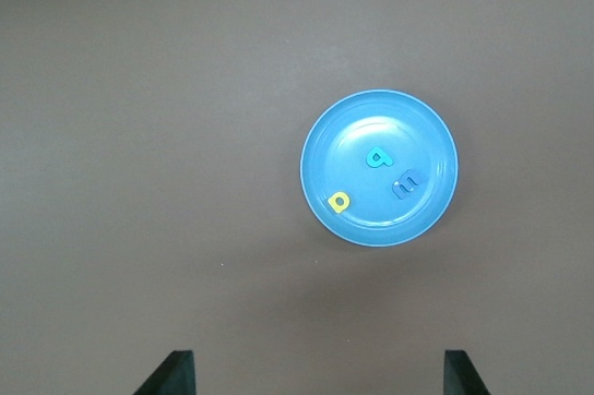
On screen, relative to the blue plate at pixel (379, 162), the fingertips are lower.
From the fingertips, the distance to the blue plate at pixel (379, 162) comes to 40 centimeters.
